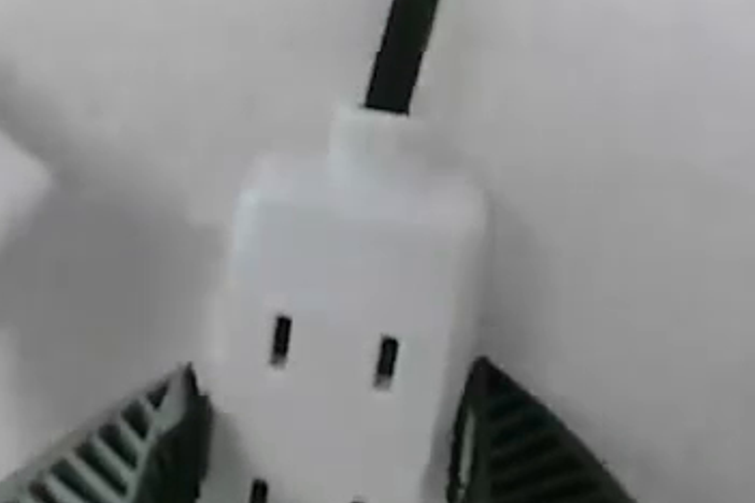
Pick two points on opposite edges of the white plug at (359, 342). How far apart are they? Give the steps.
True size ≈ 3.2 cm
Edge pixels: (215, 311), (467, 366)
Apparent size = √((467 - 215)² + (366 - 311)²) = 258 px
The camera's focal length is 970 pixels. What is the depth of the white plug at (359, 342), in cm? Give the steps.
Distance from the camera = focal length · true size / apparent size = 970 · 3.2 / 258 = 12.0 cm
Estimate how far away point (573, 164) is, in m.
0.126
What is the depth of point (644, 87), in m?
0.122
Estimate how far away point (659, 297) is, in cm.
12.9
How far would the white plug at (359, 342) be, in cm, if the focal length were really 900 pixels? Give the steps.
Distance from the camera = focal length · true size / apparent size = 900 · 3.2 / 258 = 11.2 cm
